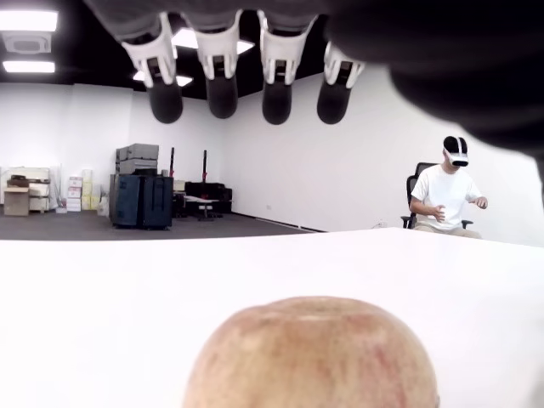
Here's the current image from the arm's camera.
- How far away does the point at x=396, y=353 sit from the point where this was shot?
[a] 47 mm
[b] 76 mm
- [b]
